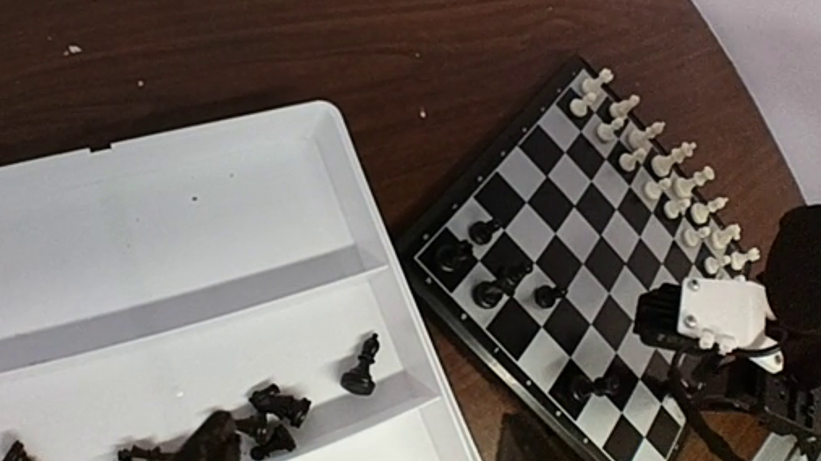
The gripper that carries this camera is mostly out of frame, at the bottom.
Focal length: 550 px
Q: Is the small black-and-white checkered board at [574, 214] left or right of the gripper, and by how much? Tell me briefly.
A: Probably 15.2 centimeters to the right.
Q: Along the gripper's pointing direction, how far is the fingertip plane from the small black-and-white checkered board? Tell me briefly.
A: Approximately 27.3 centimeters.
Q: Along the direction of approach, how far does the white partitioned plastic tray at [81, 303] lie ahead of the tips? Tell me briefly.
A: Something like 14.4 centimeters.
Q: Estimate how far the white partitioned plastic tray sits to the left or right of the gripper tips. Tell me briefly.
A: Estimate: 15.8 centimeters to the left.
